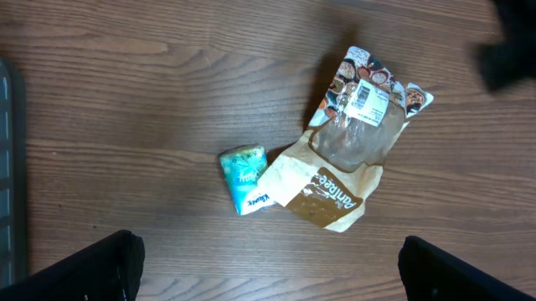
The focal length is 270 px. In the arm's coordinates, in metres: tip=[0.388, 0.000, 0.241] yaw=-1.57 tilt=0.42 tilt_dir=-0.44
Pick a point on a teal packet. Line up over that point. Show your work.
Teal packet: at (243, 161)
Going straight down, the gripper lands at: (232, 167)
Gap right in the image ≈ 0.012 m
Gap up in the image ≈ 0.007 m
Image right, in the arm's axes = (cos(yaw), sin(yaw)) = (cos(-1.57), sin(-1.57)) = (0.001, -1.000)
Image up, in the arm's axes = (-sin(yaw), cos(yaw)) = (1.000, 0.001)
Move = gap right · image right + gap up · image up = 0.012 · (0.001, -1.000) + 0.007 · (1.000, 0.001) = (0.007, -0.012) m
Target = tip + move = (0.388, 0.000) + (0.007, -0.012) = (0.395, -0.012) m
Distance to move = √(0.007² + (-0.012)²) = 0.014 m
Lined up already (within 0.02 m)? 0.014 < 0.02, so yes
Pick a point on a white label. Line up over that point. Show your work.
White label: at (365, 108)
Going straight down, the gripper lands at: (232, 167)
Gap right in the image ≈ 0.141 m
Gap up in the image ≈ 0.068 m
Image right, in the arm's axes = (cos(yaw), sin(yaw)) = (cos(-1.57), sin(-1.57)) = (0.001, -1.000)
Image up, in the arm's axes = (-sin(yaw), cos(yaw)) = (1.000, 0.001)
Move = gap right · image right + gap up · image up = 0.141 · (0.001, -1.000) + 0.068 · (1.000, 0.001) = (0.068, -0.141) m
Target = tip + move = (0.388, 0.000) + (0.068, -0.141) = (0.456, -0.141) m
Distance to move = √(0.068² + (-0.141)²) = 0.157 m
Lined up already (within 0.02 m)? 0.157 ≥ 0.02, so no
